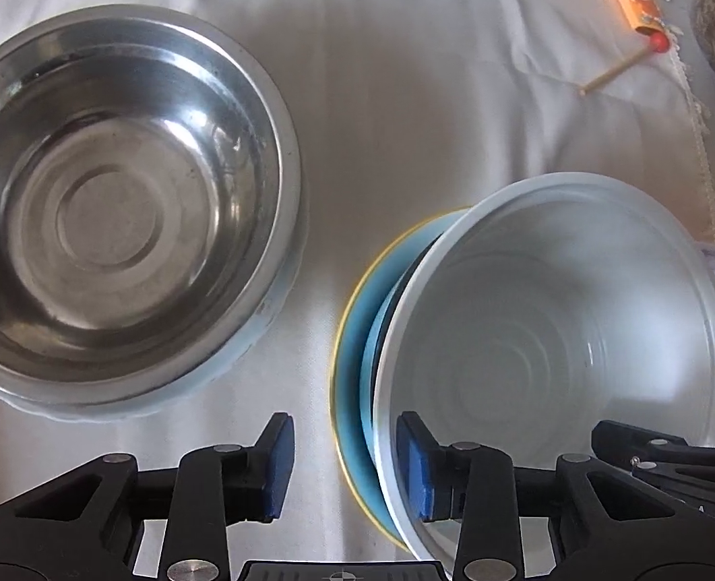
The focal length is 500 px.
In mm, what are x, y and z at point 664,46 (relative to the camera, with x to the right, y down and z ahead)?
(283, -225, 361)

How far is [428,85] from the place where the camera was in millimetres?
291

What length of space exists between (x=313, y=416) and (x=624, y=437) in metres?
0.145

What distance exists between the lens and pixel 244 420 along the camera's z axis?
9.16 inches

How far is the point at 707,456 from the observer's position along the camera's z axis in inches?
4.92

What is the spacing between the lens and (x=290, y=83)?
0.267 metres

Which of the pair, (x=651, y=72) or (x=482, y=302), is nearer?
(x=482, y=302)

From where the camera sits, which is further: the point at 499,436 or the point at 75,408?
the point at 499,436

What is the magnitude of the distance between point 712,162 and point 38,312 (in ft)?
1.689

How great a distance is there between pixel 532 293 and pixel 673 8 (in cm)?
45.2

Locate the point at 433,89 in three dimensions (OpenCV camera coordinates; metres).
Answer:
(0.047, -0.123, 0.291)

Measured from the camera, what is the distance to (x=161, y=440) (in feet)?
0.723

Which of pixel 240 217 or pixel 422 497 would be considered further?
pixel 240 217

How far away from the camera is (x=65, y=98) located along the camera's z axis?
0.663ft

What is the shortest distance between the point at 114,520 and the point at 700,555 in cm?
9.3

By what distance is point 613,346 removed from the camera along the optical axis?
0.631ft

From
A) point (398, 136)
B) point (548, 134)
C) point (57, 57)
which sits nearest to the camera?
point (57, 57)

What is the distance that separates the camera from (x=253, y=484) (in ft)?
0.313

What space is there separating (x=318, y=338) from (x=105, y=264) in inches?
4.37

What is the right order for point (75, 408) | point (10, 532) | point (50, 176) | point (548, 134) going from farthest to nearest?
point (548, 134), point (50, 176), point (75, 408), point (10, 532)

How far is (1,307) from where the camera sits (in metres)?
0.188

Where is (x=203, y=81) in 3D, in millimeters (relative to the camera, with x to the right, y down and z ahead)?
(-69, -95, 208)

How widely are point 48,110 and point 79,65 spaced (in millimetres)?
27
